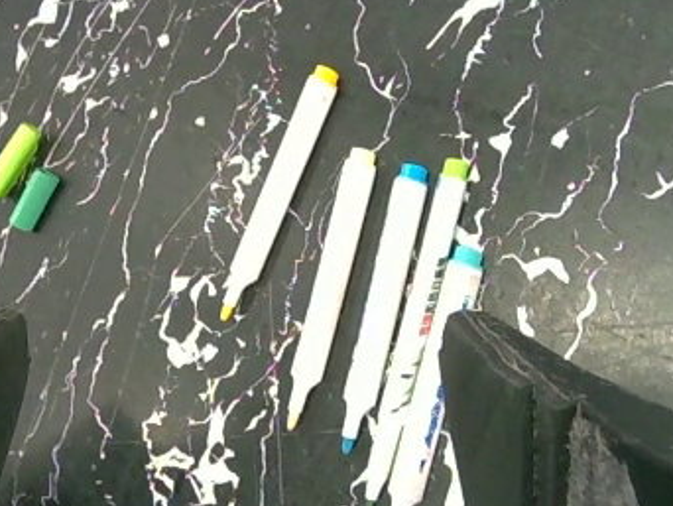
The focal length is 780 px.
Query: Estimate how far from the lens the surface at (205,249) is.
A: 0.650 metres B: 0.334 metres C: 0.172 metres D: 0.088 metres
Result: B: 0.334 metres
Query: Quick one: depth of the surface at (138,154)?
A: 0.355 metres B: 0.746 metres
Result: A: 0.355 metres
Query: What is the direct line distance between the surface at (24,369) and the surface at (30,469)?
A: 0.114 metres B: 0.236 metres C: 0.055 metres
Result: B: 0.236 metres
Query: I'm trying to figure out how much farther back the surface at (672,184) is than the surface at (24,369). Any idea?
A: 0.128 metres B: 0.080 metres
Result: A: 0.128 metres
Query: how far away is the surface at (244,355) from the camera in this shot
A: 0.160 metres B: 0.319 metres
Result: B: 0.319 metres
